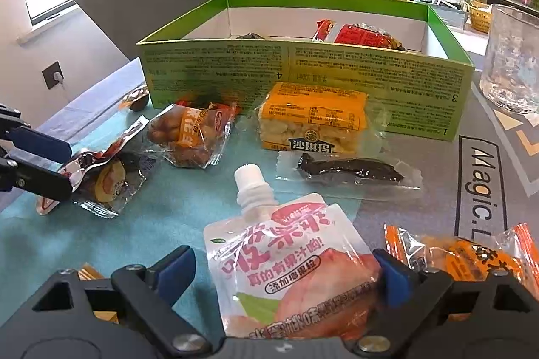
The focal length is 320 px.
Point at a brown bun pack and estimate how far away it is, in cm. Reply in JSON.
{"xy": [194, 136], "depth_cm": 21.1}
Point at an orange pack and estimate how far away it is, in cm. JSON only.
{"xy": [470, 259], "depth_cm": 12.8}
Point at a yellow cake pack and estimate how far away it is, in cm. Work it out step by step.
Position in the image: (313, 123)
Endpoints: (258, 115), (366, 120)
Apparent size = sqrt((366 - 258)^2 + (120 - 115)^2) = 108 px
Physical size: about 7.2 cm
Distance from the camera = focal length * physical size / apparent size = 320 * 7.2 / 108 = 21.3 cm
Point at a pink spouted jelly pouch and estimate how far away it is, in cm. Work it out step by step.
Position in the image: (291, 263)
Endpoints: (217, 295), (373, 256)
Apparent size = sqrt((373 - 217)^2 + (295 - 256)^2) = 161 px
Physical size: about 6.2 cm
Distance from the camera = focal length * physical size / apparent size = 320 * 6.2 / 161 = 12.3 cm
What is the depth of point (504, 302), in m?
0.07
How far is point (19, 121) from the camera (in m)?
0.19
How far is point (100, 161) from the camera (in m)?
0.19
